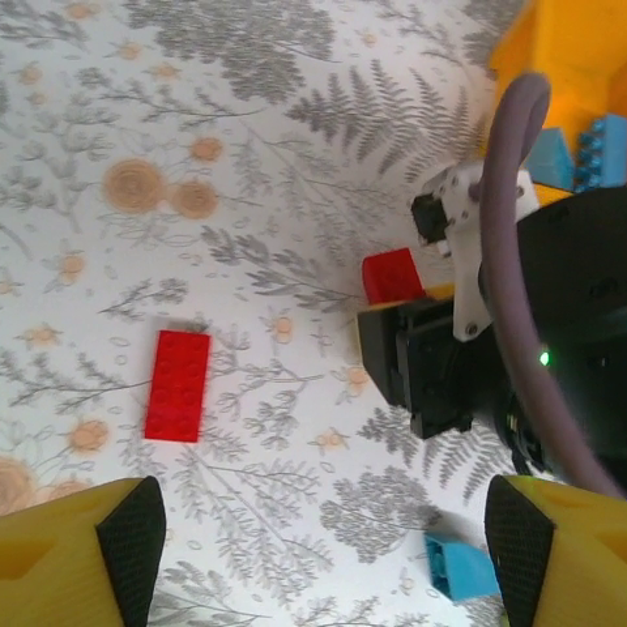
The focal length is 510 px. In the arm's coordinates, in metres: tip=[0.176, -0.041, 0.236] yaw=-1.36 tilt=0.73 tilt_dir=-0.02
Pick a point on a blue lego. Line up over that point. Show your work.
Blue lego: at (461, 568)
Spot straight below the gripper: (251, 462)
Offset right in the picture ≈ 0.117 m
Offset up in the picture ≈ -0.059 m
Picture right, in the arm's axes = (cos(yaw), sin(yaw)) = (cos(-1.36), sin(-1.36)) = (0.209, -0.978)
Picture up, in the arm's axes = (-sin(yaw), cos(yaw)) = (0.978, 0.209)
Move = offset right × picture right + offset up × picture up = 0.117 × (0.209, -0.978) + (-0.059) × (0.978, 0.209) = (-0.033, -0.127) m
New position = tip + move = (0.176, -0.041) + (-0.033, -0.127) = (0.143, -0.168) m
Length of the move = √((-0.033)² + (-0.127)²) = 0.131 m
Lined up before moving (within 0.02 m)? 0.131 ≥ 0.02, so no
